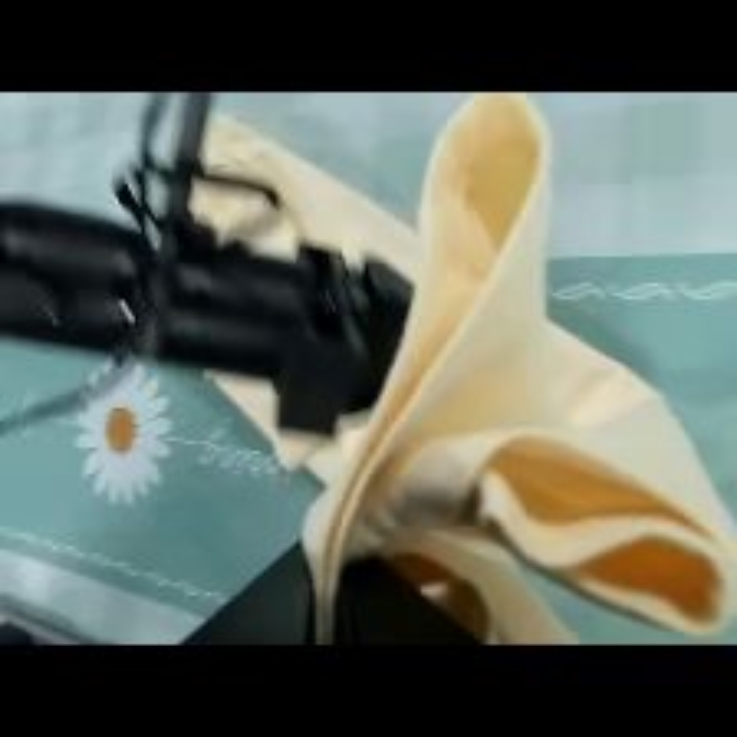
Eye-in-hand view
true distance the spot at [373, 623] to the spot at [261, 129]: 46.7 centimetres
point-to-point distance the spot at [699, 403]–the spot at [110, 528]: 40.3 centimetres
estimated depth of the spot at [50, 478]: 60.8 centimetres
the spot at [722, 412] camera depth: 37.2 centimetres
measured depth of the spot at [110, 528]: 56.3 centimetres
